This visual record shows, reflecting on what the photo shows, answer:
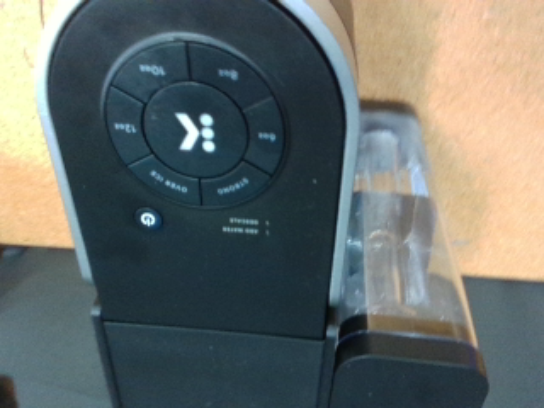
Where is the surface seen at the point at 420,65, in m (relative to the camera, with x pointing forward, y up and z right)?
(0.479, 0.126, 0.128)

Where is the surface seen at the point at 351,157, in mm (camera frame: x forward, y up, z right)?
(192, 17, 26)

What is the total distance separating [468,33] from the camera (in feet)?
1.506

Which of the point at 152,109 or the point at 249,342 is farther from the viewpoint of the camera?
the point at 249,342

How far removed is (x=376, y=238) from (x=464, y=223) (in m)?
0.268

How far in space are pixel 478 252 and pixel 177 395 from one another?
419 mm

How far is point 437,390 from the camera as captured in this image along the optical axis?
0.261 metres

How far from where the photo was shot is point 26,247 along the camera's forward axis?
0.652 meters

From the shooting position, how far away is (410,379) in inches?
10.21

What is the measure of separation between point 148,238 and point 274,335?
0.077 metres

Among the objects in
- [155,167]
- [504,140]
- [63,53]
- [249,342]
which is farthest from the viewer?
[504,140]

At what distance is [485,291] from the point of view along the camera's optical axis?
0.596m

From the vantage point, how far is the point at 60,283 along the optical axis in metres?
0.595

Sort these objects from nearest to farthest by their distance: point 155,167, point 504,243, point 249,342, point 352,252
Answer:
1. point 155,167
2. point 249,342
3. point 352,252
4. point 504,243

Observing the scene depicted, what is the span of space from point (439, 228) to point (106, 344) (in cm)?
22.2

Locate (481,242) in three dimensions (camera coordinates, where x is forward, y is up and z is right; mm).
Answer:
(585, -44, 225)

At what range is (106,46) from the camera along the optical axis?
0.579ft

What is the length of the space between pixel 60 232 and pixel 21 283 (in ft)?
0.241

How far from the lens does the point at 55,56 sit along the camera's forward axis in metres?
0.181

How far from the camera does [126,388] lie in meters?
0.285

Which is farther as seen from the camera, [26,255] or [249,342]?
[26,255]

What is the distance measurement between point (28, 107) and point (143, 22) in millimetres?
435

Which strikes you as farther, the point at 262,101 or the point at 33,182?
the point at 33,182
